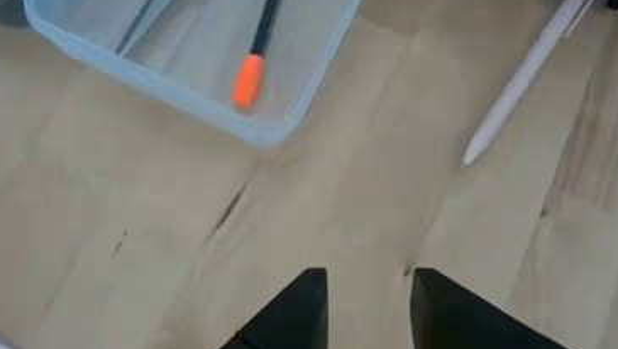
Guess how far the spot at (334, 241) is from the lens. Give it in centimeters. Round it. Number only.
27
Work out how far the spot at (39, 341) is from the camera's viewpoint. Give it in centimeters. Round it. Number only.
24
Work out how far the spot at (334, 241) is from the spot at (229, 21). Give it in centimeters. Round it. Number only.
13
How far is the spot at (380, 41) from where the picture was taken, in centimeters? Round it. Number only.
30
